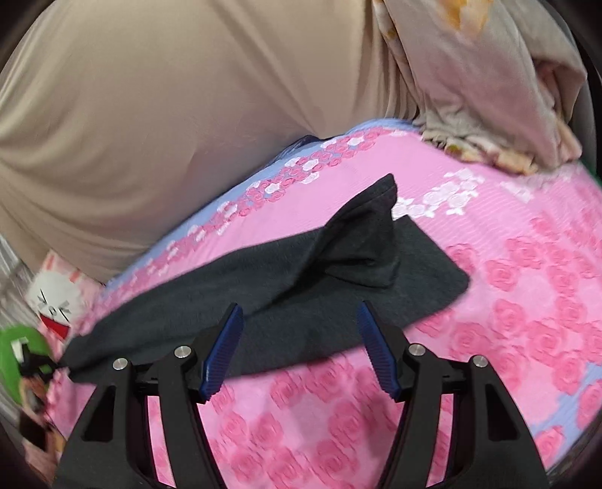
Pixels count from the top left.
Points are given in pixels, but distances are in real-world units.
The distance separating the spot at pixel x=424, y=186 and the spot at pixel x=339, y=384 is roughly 229 millimetres.
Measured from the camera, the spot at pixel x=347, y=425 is 111 millimetres away.
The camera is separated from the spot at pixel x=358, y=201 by 157 millimetres.
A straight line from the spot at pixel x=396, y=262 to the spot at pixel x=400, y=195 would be 111 millimetres long.
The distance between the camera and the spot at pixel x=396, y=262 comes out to 176 millimetres.
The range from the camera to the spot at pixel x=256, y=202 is 439 millimetres.
